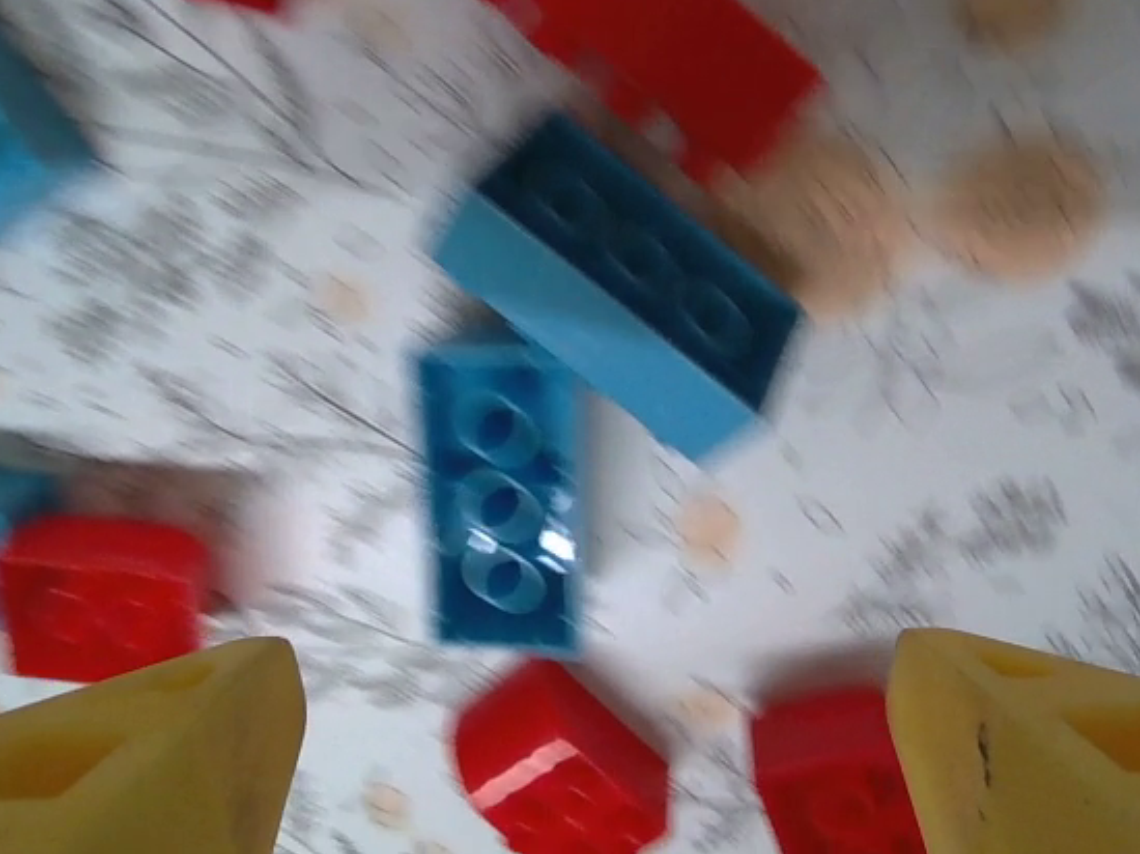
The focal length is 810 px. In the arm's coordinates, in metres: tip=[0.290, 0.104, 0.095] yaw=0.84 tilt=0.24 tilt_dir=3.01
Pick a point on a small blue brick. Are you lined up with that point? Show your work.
Small blue brick: pixel (502, 498)
Going straight down, the gripper lands at: (642, 436)
Offset right in the picture ≈ -0.027 m
Offset up in the picture ≈ -0.006 m
Picture right, in the arm's axes = (cos(yaw), sin(yaw)) = (cos(0.84), sin(0.84)) = (0.667, 0.745)
Picture up, in the arm's axes = (-sin(yaw), cos(yaw)) = (-0.745, 0.667)
Move = offset right × picture right + offset up × picture up = -0.027 × (0.667, 0.745) + (-0.006) × (-0.745, 0.667) = (-0.014, -0.024) m
Target = tip + move = (0.290, 0.104) + (-0.014, -0.024) = (0.276, 0.080) m
Distance to move = √((-0.014)² + (-0.024)²) = 0.028 m
Lined up (within 0.02 m)? 0.028 ≥ 0.02, so no
